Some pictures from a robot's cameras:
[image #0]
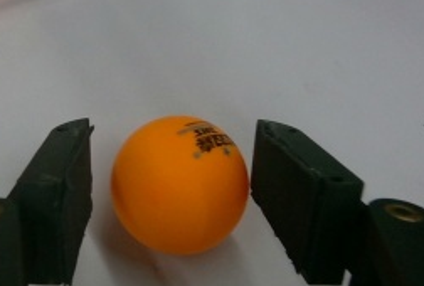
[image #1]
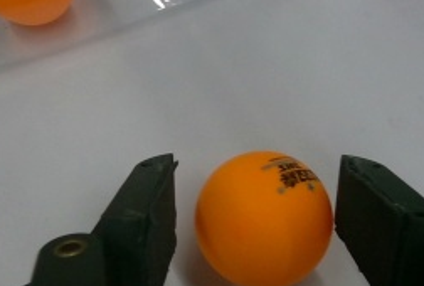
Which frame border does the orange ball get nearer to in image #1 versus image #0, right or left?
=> right
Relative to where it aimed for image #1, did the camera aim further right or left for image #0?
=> right
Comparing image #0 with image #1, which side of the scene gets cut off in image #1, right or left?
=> right
